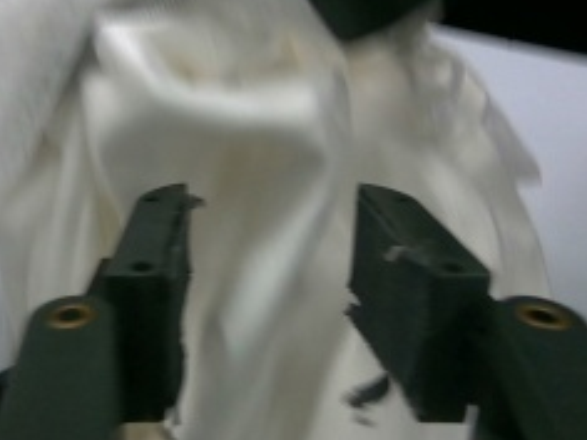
Is the separation between point <523, 93> and the camera under 85 centimeters? (Y/N)

Y

Checking: how far is point <563, 438> from my camera right now? Answer in centimetres. Roughly is fine. Tell me briefly.

Roughly 6 centimeters from the viewpoint.

Along the viewing direction, how far away is point <565, 282>? Answer in centimetres. Roughly is fine. Answer in a sentence.

I'd estimate 28 centimeters.

Point <580, 197> closer than 42 centimeters to the lens? (Y/N)

Y

